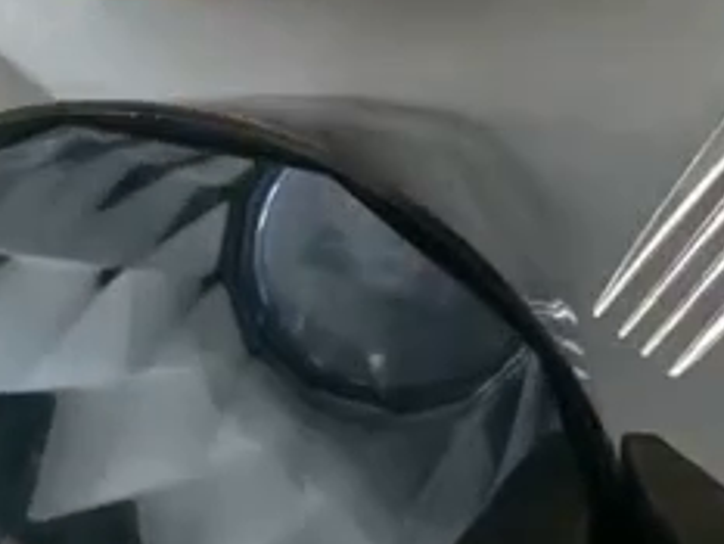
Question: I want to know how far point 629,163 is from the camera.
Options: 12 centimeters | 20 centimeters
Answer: 20 centimeters

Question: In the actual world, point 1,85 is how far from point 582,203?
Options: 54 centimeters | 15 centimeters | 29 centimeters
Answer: 15 centimeters

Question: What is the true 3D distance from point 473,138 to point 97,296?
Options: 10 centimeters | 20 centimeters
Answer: 10 centimeters

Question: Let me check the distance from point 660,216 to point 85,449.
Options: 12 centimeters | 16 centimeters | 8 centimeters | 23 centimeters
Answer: 12 centimeters

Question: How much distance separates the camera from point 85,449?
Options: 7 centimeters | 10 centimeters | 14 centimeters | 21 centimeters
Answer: 14 centimeters

